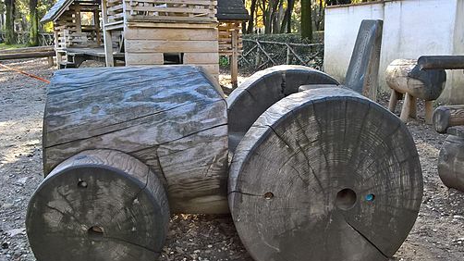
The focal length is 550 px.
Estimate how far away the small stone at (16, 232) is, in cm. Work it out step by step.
Edge pixels: (7, 234), (25, 229)
Real size ≈ 13.7 cm
Size in the image = √((25 - 7)² + (234 - 229)²) = 19 px
Depth = focal length · real size / size in the image = 550 · 13.7 / 19 = 396.6 cm
